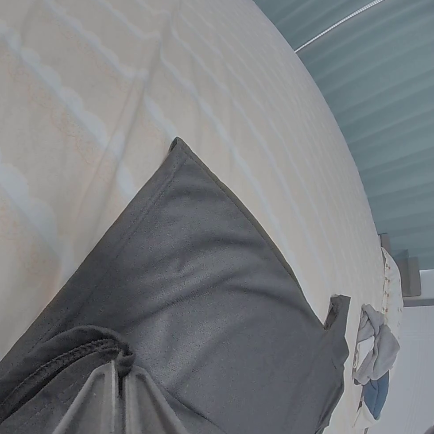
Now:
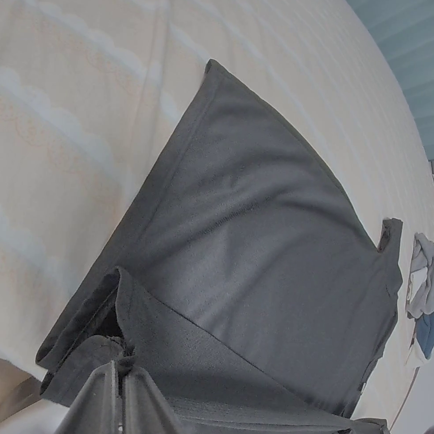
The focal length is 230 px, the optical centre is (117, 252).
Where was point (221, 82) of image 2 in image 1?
[183, 161]
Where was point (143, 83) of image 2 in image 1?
[103, 152]
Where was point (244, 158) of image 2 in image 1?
[195, 242]
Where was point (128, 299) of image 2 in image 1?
[50, 386]
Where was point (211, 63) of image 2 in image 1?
[177, 141]
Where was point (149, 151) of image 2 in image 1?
[96, 226]
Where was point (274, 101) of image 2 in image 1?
[233, 184]
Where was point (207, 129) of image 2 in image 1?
[161, 209]
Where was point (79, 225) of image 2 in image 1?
[7, 297]
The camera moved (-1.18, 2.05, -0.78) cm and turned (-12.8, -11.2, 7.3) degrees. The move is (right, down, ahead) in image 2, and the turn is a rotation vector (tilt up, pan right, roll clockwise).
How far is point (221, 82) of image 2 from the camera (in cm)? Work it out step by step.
Same point in image 1: (183, 161)
Lens distortion: too large to triangulate
Depth by eye ~ 16.1 cm
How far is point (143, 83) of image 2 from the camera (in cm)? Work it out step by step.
Same point in image 1: (103, 152)
Lens distortion: too large to triangulate
Depth by eye ~ 15.0 cm
